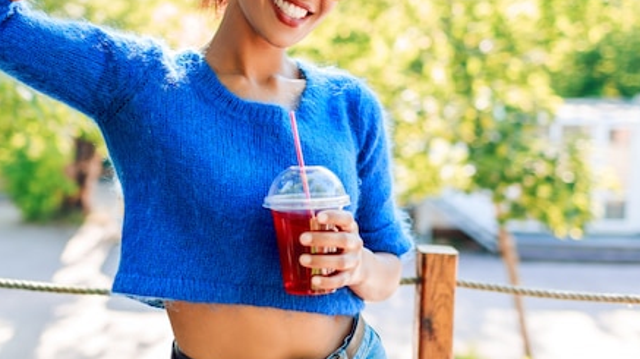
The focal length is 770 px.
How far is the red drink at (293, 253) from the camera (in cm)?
127.6
